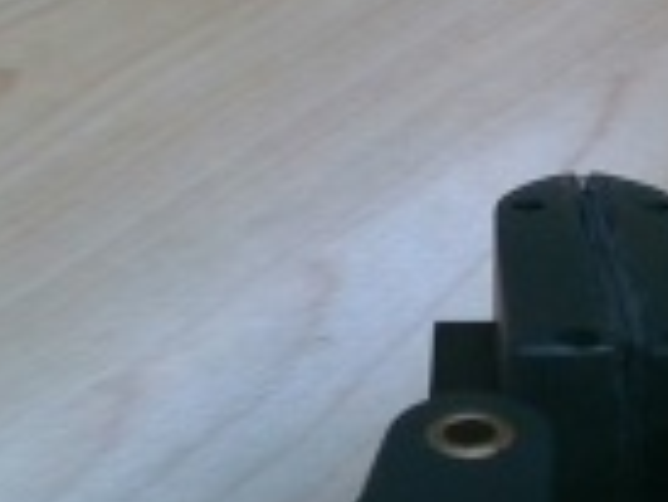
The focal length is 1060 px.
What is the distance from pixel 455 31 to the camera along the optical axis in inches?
7.42

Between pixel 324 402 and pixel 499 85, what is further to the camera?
pixel 499 85

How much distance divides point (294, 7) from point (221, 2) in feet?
0.042

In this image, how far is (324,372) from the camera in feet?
0.514

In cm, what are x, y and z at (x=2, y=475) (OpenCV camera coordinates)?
(-4.3, 3.0, 14.9)

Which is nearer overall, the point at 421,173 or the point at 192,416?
the point at 192,416

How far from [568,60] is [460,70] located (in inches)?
0.79

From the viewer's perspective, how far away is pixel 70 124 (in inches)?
6.91

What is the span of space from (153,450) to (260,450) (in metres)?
0.014

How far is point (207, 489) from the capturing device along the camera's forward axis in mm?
148

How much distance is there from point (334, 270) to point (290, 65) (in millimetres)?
40

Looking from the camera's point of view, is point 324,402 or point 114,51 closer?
point 324,402

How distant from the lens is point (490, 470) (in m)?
0.069

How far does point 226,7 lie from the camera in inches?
7.42

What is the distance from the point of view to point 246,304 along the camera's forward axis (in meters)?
0.161

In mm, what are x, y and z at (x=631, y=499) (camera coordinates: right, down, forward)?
(23, 19, 80)

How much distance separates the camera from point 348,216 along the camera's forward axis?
0.169 metres

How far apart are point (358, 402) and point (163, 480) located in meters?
0.029

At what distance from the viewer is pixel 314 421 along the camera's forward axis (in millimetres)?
153

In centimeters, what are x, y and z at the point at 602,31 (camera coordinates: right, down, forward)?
(5.0, -4.1, 19.0)
